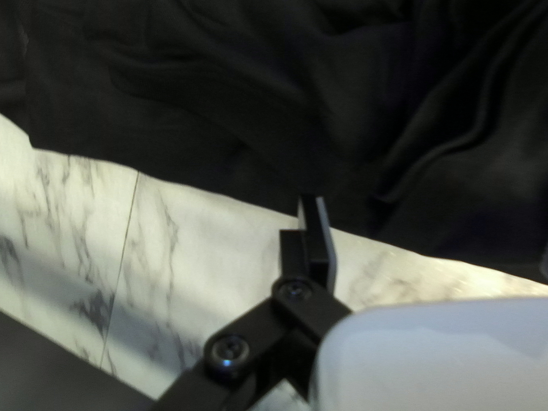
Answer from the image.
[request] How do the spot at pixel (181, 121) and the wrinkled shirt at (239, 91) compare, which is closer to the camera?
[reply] wrinkled shirt at (239, 91)
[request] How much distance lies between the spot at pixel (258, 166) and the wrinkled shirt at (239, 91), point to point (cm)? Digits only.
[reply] 5.3
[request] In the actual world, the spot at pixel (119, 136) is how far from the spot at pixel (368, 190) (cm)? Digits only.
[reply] 16.4
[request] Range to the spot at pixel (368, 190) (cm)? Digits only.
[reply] 23.6
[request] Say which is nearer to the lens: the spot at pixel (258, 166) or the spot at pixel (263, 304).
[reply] spot at pixel (263, 304)
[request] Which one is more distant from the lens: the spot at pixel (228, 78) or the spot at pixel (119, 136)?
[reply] spot at pixel (119, 136)
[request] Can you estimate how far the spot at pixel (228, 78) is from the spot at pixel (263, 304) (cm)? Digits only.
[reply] 14.0
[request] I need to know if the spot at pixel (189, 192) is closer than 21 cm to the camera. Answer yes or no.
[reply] No
